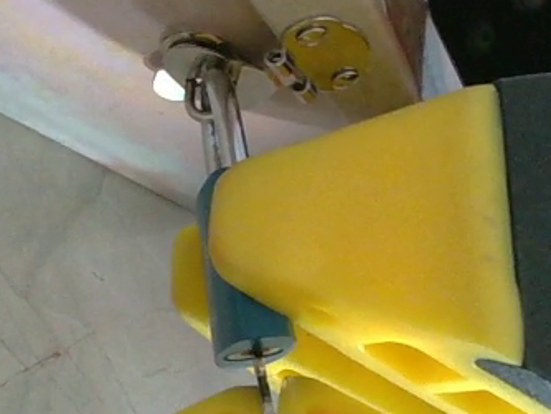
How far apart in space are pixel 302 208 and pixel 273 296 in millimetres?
12

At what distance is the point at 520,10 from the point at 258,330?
0.346ft

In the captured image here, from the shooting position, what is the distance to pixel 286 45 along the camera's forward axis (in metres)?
0.103

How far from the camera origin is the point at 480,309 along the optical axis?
7.2cm

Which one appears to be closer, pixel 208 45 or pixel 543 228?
pixel 543 228

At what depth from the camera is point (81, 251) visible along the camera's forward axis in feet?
0.519

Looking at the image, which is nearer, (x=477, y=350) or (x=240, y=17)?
(x=477, y=350)

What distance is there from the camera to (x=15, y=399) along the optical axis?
0.135 m

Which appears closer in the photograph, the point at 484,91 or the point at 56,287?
the point at 484,91

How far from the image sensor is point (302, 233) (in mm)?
84

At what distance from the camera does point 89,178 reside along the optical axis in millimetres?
164

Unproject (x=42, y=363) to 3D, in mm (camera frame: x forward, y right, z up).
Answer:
(143, -51, -34)

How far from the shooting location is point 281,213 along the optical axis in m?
0.086

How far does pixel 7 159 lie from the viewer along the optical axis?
13.8cm

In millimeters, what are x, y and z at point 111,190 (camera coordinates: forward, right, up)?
(172, -44, 4)

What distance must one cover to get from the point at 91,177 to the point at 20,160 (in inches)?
0.96

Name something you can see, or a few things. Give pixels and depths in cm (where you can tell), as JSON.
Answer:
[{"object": "key", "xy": [266, 398], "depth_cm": 8.5}, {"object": "metal hasp", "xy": [315, 58]}]
